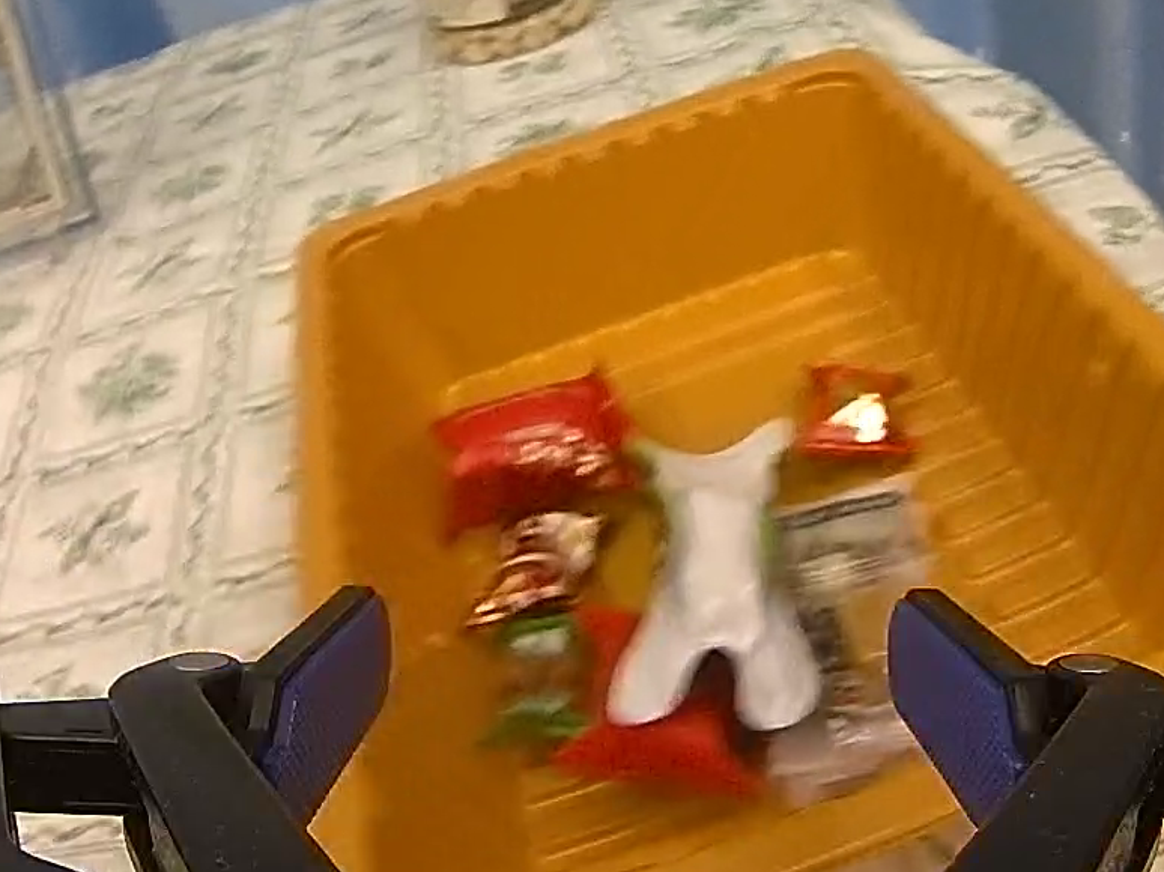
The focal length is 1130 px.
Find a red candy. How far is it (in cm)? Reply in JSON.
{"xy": [537, 450], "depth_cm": 32.0}
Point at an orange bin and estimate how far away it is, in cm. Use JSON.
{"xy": [730, 239], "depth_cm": 40.0}
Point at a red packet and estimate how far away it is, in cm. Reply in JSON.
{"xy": [847, 423], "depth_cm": 31.8}
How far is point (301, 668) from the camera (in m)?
0.103
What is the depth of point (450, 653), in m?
0.280
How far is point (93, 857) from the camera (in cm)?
25.3
